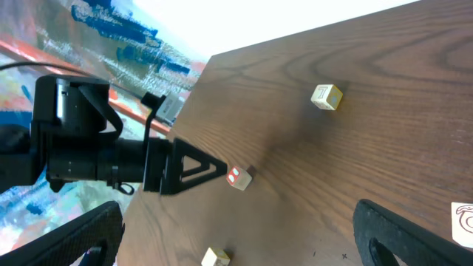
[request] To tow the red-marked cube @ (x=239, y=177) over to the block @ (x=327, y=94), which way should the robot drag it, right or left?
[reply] right
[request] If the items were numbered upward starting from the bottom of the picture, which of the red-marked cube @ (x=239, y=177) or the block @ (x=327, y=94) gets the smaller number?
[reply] the red-marked cube
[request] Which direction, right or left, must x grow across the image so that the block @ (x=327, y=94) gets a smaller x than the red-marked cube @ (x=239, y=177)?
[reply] left
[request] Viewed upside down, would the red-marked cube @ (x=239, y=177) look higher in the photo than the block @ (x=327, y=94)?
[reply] yes
